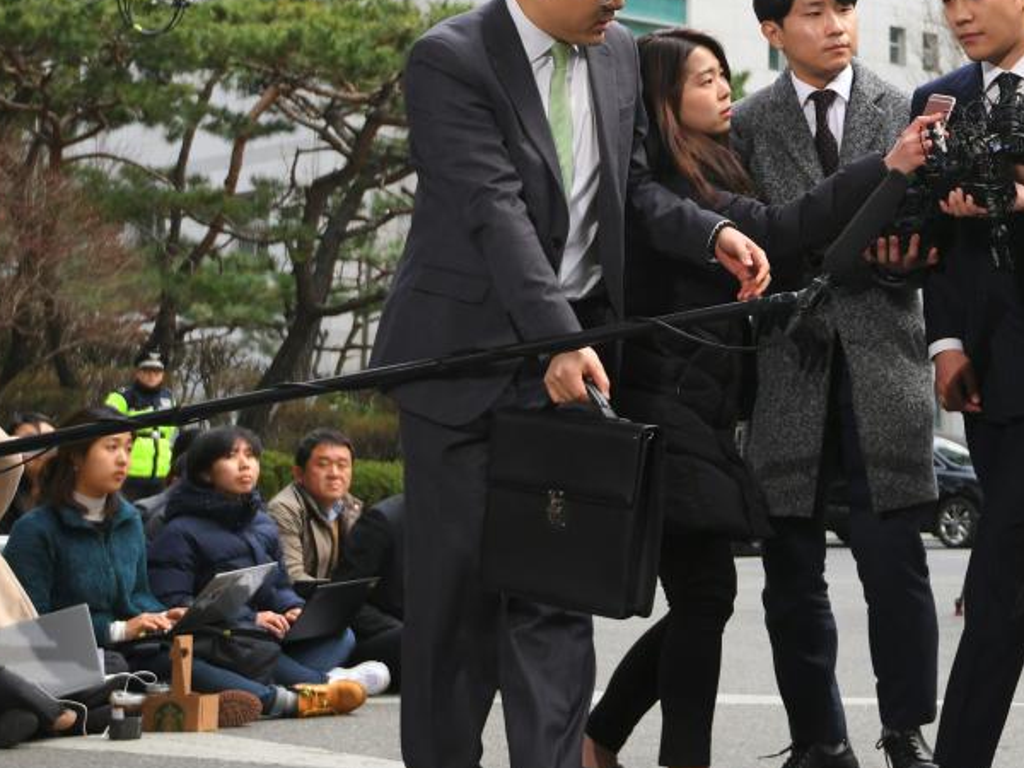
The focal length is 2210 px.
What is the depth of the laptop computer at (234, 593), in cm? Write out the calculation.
Edge pixels: (180, 629), (277, 565)
Real size ≈ 41.1 cm
Apparent size = √((277 - 180)² + (629 - 565)²) = 116 px
Depth = focal length × real size / apparent size = 2210 × 41.1 / 116 = 783.0 cm
